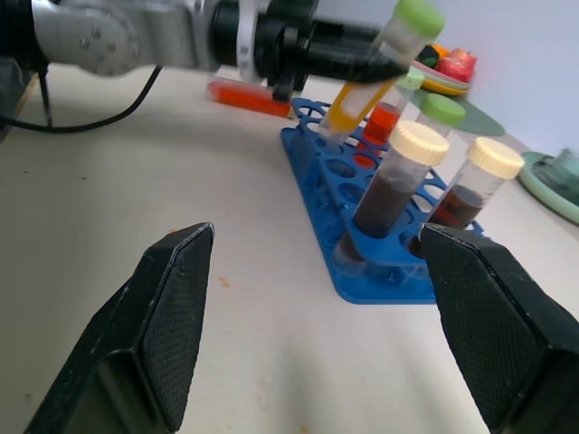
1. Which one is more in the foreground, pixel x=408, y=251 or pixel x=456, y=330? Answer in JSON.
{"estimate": "pixel x=456, y=330"}
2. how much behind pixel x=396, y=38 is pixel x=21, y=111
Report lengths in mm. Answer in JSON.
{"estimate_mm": 85}
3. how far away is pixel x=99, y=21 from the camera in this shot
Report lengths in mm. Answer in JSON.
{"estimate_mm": 239}
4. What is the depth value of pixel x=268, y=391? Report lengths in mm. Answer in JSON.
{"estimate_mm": 189}
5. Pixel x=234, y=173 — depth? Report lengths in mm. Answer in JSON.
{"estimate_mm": 330}
